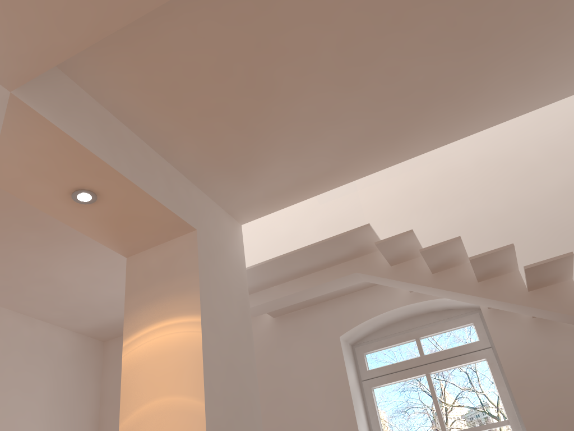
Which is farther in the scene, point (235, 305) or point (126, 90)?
point (235, 305)

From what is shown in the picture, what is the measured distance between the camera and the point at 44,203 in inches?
120

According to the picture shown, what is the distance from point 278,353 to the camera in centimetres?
496

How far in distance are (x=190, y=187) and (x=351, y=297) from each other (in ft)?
6.79

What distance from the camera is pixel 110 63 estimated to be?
9.05 ft

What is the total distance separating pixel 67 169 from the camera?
9.31 feet

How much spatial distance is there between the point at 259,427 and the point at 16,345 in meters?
2.96

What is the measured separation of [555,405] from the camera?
3756 millimetres

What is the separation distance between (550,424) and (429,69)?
2.76 metres

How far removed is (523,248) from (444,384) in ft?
8.20

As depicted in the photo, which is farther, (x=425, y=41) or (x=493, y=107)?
(x=493, y=107)

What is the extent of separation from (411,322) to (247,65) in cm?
311

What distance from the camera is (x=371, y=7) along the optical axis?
8.84 ft

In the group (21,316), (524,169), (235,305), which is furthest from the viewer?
(21,316)

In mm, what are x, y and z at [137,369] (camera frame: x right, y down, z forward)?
(-969, 994, 3213)

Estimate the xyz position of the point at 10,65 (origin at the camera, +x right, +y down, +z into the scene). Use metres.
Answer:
(-1.24, -0.67, 2.23)

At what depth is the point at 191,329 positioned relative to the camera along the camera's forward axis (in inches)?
125

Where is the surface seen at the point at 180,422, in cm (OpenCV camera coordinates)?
(-62, 121, 290)

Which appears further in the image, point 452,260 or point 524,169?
point 524,169

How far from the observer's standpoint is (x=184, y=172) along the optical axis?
362 centimetres

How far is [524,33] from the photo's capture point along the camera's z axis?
2985 millimetres

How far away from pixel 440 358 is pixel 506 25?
2950 mm

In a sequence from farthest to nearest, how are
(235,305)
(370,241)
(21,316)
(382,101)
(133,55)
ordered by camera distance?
(21,316) > (370,241) > (235,305) > (382,101) > (133,55)
